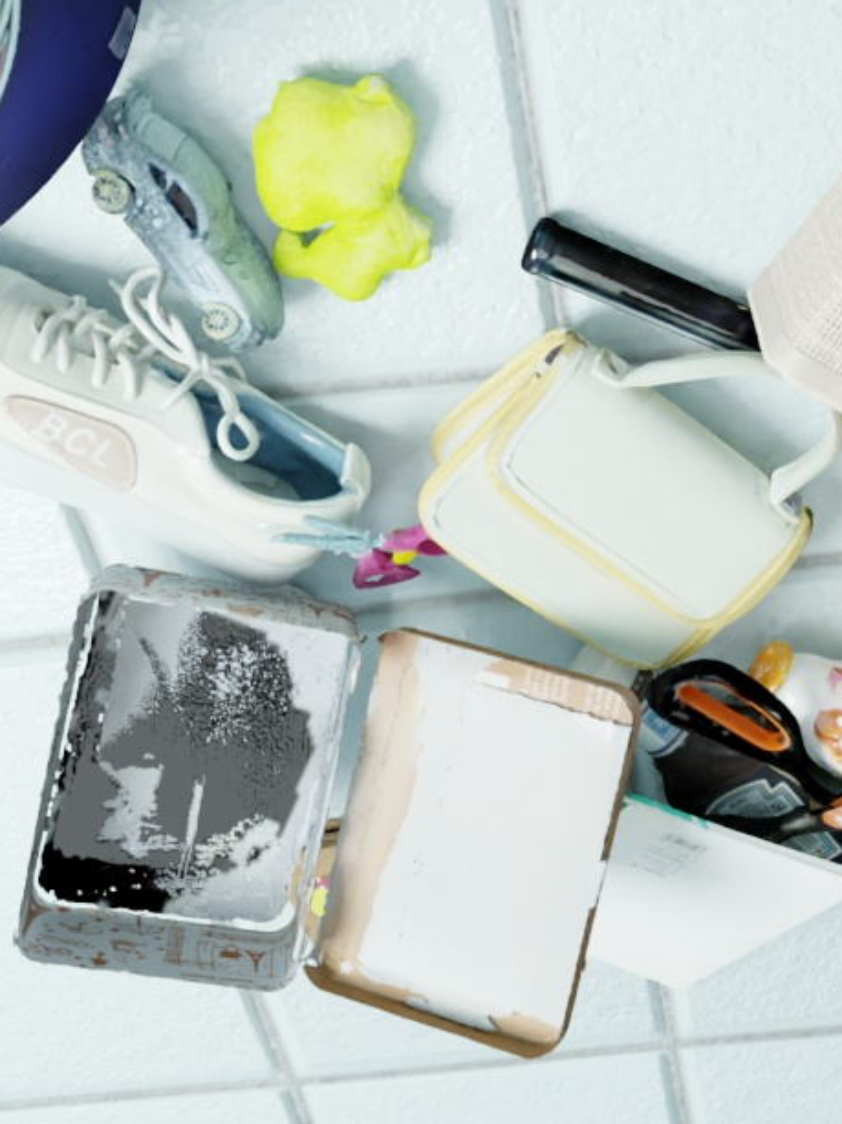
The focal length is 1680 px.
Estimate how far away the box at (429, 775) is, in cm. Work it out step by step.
Edge pixels: (49, 755), (608, 862)
Physical size ≈ 26.4 cm
Size in the image = √((608 − 49)² + (862 − 755)²) = 569 px
Distance from the camera = focal length × physical size / size in the image = 1680 × 26.4 / 569 = 77.9 cm
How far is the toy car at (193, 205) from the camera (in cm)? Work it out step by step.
Edge pixels: (98, 117), (278, 334)
Physical size ≈ 12.0 cm
Size in the image = √((278 − 98)² + (334 − 117)²) = 282 px
Distance from the camera = focal length × physical size / size in the image = 1680 × 12.0 / 282 = 71.5 cm
